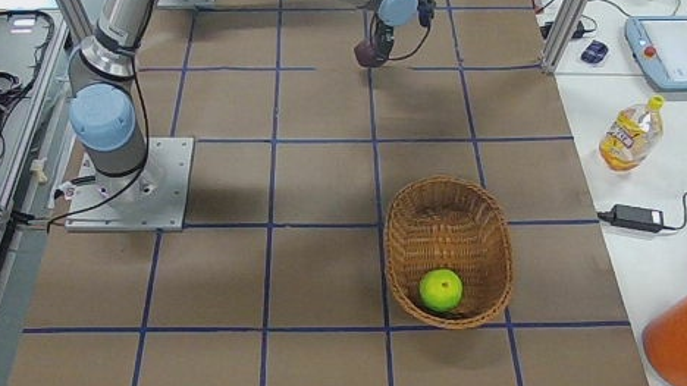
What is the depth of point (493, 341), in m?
1.045
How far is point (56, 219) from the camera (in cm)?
119.5
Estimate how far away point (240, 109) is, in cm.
135.4
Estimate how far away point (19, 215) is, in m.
2.122
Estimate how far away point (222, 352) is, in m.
1.039
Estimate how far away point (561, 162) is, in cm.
126.0
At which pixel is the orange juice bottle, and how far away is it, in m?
(631, 134), 1.261 m
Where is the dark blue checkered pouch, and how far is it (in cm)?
(595, 52), 152.3 cm
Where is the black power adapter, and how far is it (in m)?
(620, 215), 1.260 m
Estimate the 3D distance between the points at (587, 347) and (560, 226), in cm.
27.3
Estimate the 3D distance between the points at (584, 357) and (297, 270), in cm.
58.1
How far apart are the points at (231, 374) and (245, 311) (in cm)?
13.0
